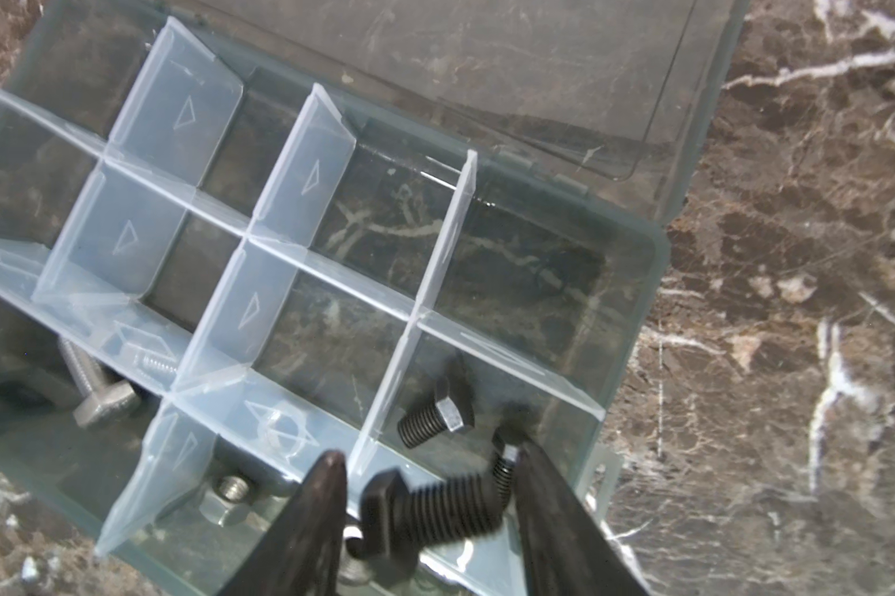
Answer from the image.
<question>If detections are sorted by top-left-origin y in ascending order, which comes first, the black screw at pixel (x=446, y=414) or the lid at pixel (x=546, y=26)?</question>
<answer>The lid</answer>
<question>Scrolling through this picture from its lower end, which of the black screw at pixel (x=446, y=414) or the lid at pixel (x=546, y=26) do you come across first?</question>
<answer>The black screw</answer>
